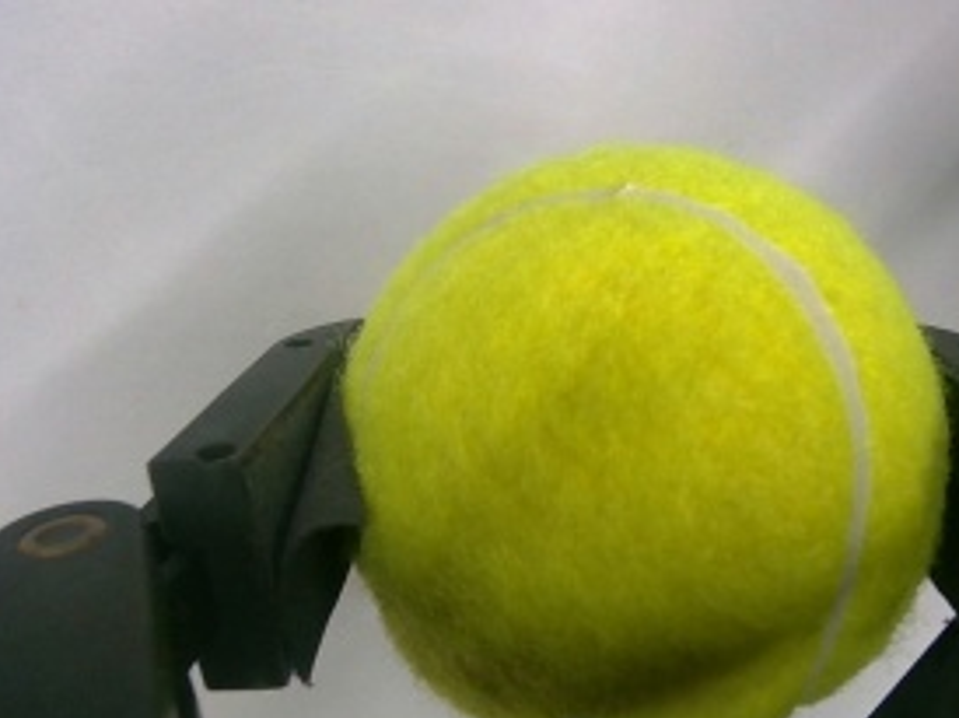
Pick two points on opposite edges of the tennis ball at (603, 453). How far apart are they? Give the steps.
True size ≈ 5.1 cm
Edge pixels: (358, 453), (943, 453)
Apparent size = 943 - 358 = 585 px
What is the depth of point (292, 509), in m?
0.07
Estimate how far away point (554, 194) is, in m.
0.07
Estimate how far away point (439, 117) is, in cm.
14.9
